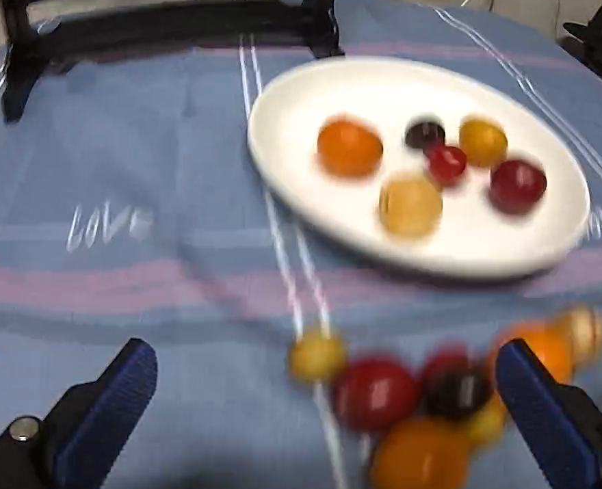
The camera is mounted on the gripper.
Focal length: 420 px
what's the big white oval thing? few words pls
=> a white plate
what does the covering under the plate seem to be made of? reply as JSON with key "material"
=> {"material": "fabric"}
Measure the straight-line distance from the white plate located at 311,109 to point 437,239.
=> Approximately 15.1 centimeters
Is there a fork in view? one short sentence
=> No, there's no fork in view.
